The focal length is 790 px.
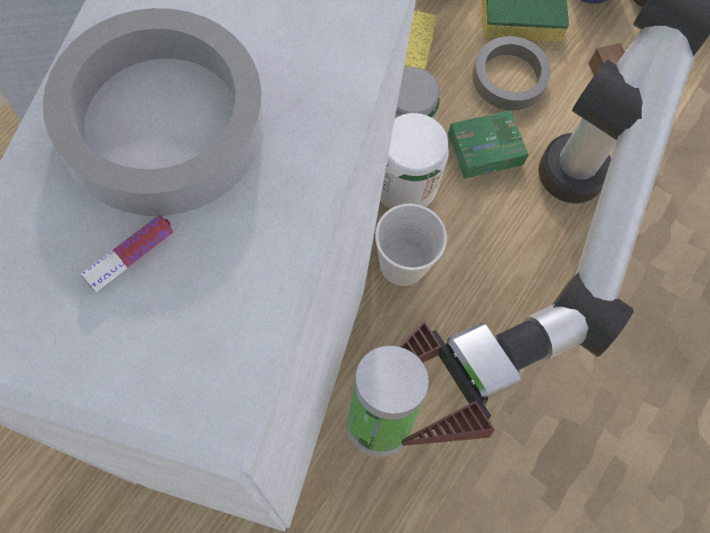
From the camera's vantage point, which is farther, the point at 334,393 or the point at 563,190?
the point at 563,190

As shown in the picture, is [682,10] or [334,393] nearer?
[682,10]

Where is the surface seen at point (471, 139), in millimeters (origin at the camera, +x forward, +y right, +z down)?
(1003, 149, -163)

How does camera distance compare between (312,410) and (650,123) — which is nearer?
(312,410)

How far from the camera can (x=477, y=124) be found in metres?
1.01

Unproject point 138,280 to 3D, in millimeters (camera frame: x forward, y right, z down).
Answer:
(358, -99, 6)

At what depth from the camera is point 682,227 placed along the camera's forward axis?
1.90 m

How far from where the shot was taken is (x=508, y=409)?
172.6 centimetres

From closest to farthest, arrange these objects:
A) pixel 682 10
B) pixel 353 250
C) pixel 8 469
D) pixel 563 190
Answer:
1. pixel 353 250
2. pixel 682 10
3. pixel 8 469
4. pixel 563 190

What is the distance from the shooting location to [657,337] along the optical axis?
70.92 inches

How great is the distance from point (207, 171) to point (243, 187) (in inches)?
1.11

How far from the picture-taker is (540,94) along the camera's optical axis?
1.05 meters

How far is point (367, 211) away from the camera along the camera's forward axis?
1.948 ft

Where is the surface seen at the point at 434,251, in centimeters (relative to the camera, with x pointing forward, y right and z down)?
(92.2, 9.3, -1.7)

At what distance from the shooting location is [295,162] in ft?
1.26

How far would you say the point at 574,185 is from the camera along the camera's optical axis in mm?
979

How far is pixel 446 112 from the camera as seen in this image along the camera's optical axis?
1048mm

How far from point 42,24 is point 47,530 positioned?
0.56m

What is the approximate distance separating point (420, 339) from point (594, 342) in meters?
0.19

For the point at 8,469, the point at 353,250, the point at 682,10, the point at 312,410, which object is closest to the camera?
the point at 353,250

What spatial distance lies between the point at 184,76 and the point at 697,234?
69.21 inches

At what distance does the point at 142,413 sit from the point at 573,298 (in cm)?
60.9

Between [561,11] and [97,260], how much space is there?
0.89 meters
